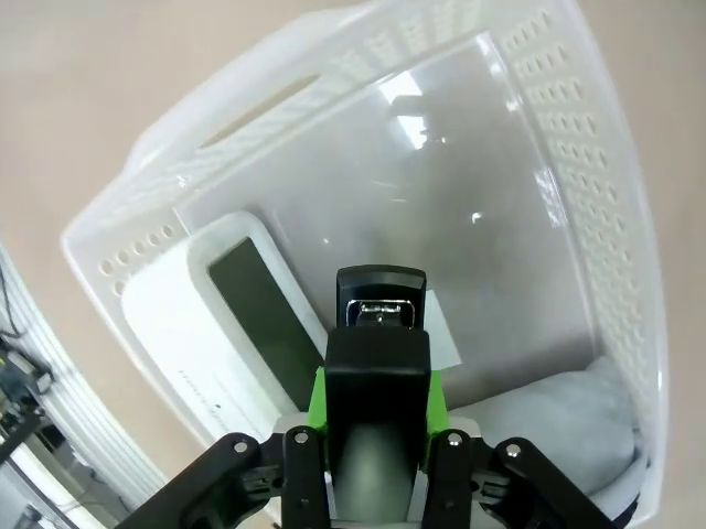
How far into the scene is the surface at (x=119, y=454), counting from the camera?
59.9 cm
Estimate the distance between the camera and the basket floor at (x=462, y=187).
18.5 cm
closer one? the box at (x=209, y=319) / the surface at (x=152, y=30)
the box at (x=209, y=319)
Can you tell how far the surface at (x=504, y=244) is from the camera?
19.2 cm
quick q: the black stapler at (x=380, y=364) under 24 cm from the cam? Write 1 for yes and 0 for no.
1
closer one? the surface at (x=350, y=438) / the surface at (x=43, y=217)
the surface at (x=350, y=438)
